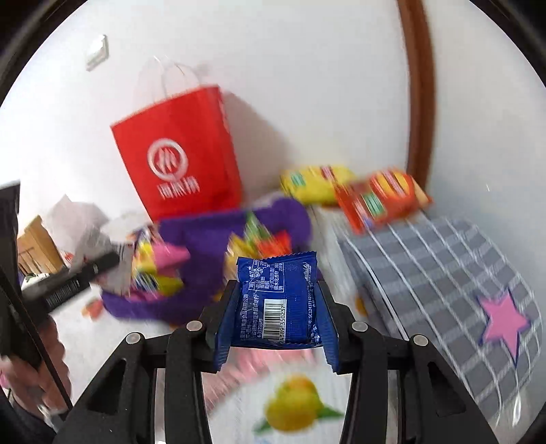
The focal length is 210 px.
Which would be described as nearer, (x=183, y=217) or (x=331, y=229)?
(x=331, y=229)

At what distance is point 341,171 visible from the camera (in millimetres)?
441

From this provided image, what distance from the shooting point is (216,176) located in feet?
1.271

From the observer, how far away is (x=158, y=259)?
261 mm

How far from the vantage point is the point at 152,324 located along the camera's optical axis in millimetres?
243

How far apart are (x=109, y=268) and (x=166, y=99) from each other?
0.298 m

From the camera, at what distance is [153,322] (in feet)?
0.804

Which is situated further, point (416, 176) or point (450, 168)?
point (416, 176)

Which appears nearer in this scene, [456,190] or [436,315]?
[436,315]

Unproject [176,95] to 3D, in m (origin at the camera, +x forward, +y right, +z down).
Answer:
(0.280, -0.176, -0.238)

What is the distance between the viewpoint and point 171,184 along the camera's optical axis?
0.387m

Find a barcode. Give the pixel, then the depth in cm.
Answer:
(274, 320), 10.1 cm

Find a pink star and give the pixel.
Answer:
(504,321)

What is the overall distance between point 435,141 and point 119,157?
84.6cm

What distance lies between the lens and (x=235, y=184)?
44.7 cm

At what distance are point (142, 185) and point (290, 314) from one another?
0.436 metres

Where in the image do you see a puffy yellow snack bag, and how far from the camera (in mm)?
(312, 182), 419 mm

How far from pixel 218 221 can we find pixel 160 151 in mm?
182

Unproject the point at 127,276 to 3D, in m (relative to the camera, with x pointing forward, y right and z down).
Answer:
(0.190, -0.170, 0.050)

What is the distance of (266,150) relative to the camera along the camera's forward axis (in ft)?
1.564
